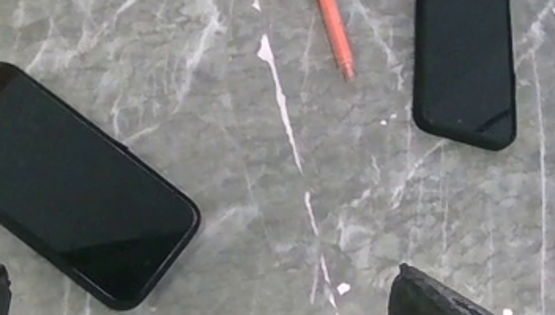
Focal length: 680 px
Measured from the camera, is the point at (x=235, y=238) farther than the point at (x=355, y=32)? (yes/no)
no
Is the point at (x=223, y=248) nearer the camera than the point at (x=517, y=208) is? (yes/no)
yes
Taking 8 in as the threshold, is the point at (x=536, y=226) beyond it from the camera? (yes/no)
yes
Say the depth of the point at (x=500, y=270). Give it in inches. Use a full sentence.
The scene depth at the point at (x=500, y=270) is 17.7 in.
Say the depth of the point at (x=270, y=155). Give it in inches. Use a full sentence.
In camera coordinates, the point at (x=270, y=155) has a depth of 16.8 in.
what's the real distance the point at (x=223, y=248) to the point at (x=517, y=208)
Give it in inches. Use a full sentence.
Going straight from the point at (x=223, y=248) to the point at (x=517, y=208) covers 8.4 in.
